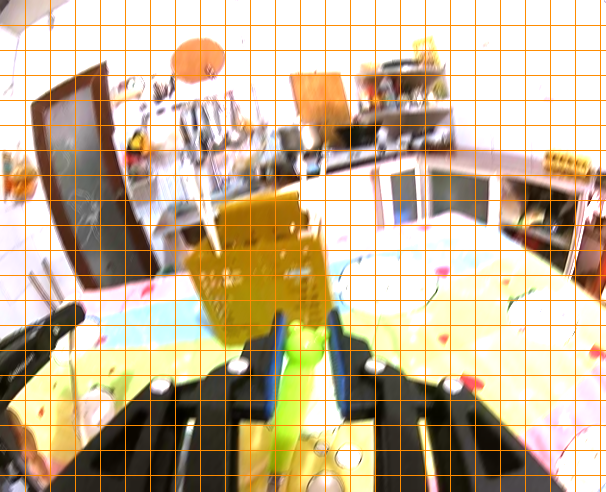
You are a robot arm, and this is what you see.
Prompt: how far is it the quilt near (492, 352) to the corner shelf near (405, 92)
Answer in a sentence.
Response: The distance is about 203.8 centimeters.

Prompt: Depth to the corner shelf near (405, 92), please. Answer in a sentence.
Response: I'd estimate 163.9 centimeters.

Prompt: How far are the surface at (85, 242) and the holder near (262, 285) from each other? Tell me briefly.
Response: About 176.4 centimeters apart.

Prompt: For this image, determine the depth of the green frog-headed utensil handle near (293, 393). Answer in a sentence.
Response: It's about 10.2 centimeters away.

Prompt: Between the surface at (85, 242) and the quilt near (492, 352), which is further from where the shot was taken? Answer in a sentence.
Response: It's the surface at (85, 242).

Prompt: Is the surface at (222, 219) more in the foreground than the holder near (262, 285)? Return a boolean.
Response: False

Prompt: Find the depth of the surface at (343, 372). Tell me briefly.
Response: 7.6 centimeters.

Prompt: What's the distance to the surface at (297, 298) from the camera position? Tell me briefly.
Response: Somewhere near 26.8 centimeters.

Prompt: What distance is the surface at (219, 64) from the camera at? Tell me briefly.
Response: About 129.0 centimeters from the camera.

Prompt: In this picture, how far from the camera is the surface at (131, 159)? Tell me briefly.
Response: Roughly 119.4 centimeters.

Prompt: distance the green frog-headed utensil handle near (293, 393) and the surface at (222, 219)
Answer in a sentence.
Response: I get 25.9 centimeters.

